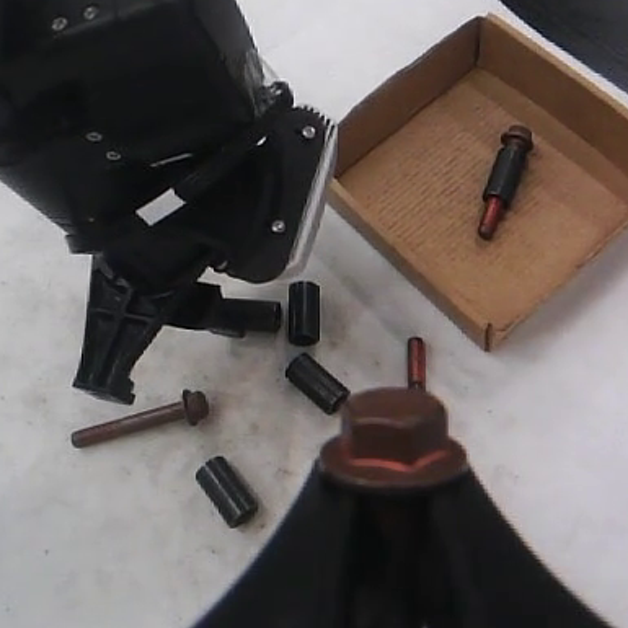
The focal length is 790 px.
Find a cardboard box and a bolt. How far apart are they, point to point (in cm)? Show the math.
Cardboard box: pixel (424, 181), depth ~ 49.7 cm
Bolt: pixel (392, 444), depth ~ 10.3 cm
Difference in the image plane ~ 9.0 cm
Depth difference = 49.7 - 10.3 = 39.4 cm
Distance = sqrt(difference in the image plane**2 + depth difference**2) = sqrt(9.0**2 + 39.4**2) = 40.4 cm
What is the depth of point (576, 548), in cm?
40.5
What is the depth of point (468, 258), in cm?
47.4
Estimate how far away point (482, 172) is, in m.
0.497
